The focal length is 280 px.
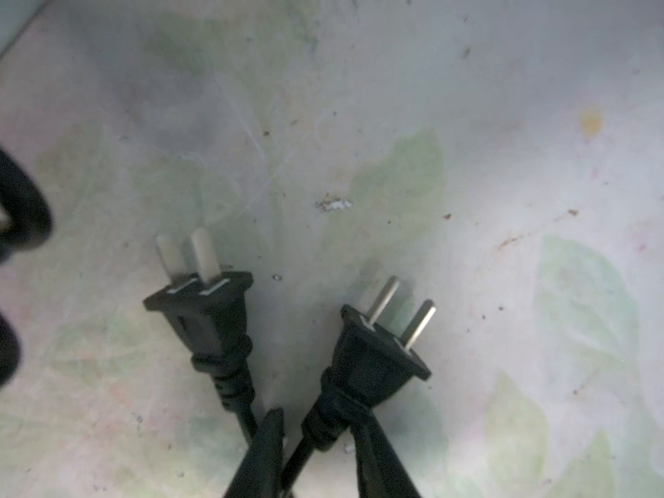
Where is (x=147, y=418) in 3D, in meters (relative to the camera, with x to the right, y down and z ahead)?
(-0.065, 0.055, 0.092)

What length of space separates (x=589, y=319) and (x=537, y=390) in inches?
1.07

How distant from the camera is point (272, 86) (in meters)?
0.085

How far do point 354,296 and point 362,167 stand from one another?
3.8cm

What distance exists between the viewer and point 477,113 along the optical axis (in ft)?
0.293

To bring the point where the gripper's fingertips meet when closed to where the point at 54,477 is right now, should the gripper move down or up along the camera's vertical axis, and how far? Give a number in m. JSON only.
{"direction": "down", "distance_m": 0.024}

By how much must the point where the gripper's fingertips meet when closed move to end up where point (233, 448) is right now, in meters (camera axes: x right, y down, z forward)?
(-0.028, 0.012, 0.000)

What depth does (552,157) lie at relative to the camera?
92 millimetres

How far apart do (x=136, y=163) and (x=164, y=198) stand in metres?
0.013

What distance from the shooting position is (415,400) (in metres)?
0.097

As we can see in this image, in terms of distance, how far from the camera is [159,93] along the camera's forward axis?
0.272 feet

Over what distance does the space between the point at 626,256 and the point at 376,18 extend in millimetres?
104

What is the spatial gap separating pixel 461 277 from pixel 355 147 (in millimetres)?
51

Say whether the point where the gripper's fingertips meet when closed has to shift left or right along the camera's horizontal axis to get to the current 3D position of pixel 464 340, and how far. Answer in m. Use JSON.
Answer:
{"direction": "right", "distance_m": 0.051}

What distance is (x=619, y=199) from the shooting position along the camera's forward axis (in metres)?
0.095

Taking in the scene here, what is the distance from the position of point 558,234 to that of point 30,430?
0.190 meters

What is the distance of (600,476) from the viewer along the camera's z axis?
0.104 m

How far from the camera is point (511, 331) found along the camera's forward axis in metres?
0.097

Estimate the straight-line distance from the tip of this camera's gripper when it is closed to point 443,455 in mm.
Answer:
48

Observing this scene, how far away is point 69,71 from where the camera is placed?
0.081m

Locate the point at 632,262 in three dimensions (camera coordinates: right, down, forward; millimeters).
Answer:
(95, 4, 97)

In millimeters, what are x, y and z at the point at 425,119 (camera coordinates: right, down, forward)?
(28, -36, 88)
